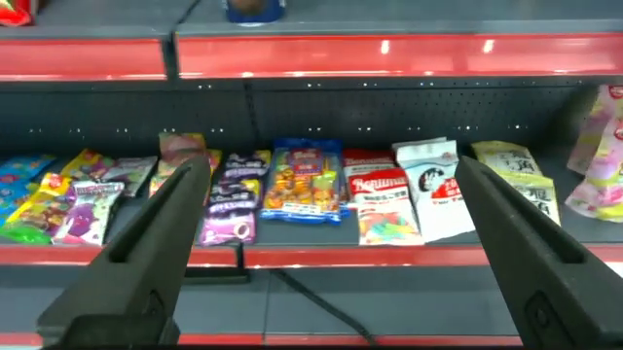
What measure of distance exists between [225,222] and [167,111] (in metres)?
0.299

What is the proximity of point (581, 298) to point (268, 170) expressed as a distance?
2.220ft

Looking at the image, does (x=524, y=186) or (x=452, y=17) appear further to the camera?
(x=524, y=186)

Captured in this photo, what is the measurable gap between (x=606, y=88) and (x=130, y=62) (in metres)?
0.859

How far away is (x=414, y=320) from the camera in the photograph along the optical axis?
896 millimetres

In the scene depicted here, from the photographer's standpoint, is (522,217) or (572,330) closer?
(572,330)

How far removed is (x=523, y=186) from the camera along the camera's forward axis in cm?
68.4

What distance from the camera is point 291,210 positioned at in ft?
2.057

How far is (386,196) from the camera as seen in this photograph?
0.640 m

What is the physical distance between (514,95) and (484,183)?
0.728 meters

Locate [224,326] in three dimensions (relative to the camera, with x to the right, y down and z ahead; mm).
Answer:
(-235, 396, 877)

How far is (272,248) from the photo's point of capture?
0.605 metres

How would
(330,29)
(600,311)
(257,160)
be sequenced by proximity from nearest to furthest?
(600,311)
(330,29)
(257,160)

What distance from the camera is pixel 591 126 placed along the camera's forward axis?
27.27 inches

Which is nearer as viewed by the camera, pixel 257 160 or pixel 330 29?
pixel 330 29

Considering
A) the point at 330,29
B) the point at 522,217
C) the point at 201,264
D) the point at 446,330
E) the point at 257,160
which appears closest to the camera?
the point at 522,217

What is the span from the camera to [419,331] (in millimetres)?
879

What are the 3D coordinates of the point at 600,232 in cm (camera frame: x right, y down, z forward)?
(57.8, 10.1, 63.6)

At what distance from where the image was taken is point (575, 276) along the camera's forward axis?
0.075 meters

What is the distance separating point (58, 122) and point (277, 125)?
1.671 ft

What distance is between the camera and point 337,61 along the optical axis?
320mm

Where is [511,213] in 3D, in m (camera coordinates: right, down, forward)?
(0.061, 0.009, 0.096)

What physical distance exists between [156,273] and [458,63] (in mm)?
336
